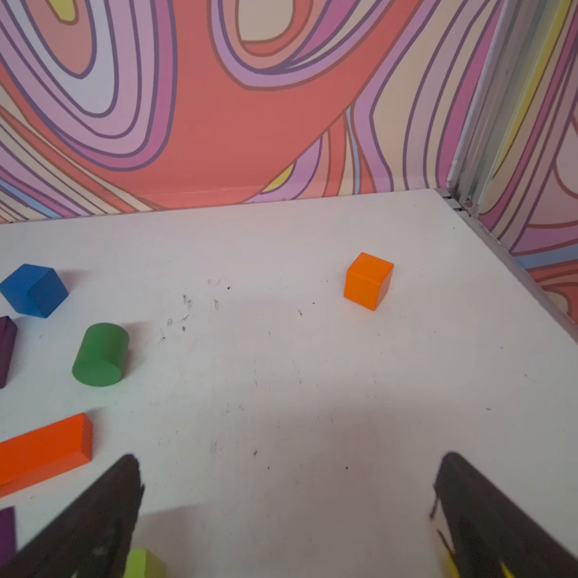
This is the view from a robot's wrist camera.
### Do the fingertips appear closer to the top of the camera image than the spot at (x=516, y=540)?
Yes.

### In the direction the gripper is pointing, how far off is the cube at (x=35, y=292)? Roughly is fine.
174 millimetres.

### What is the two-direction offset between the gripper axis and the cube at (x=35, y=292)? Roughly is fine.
210 millimetres left, 34 millimetres down.

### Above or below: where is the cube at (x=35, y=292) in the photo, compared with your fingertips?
Above.

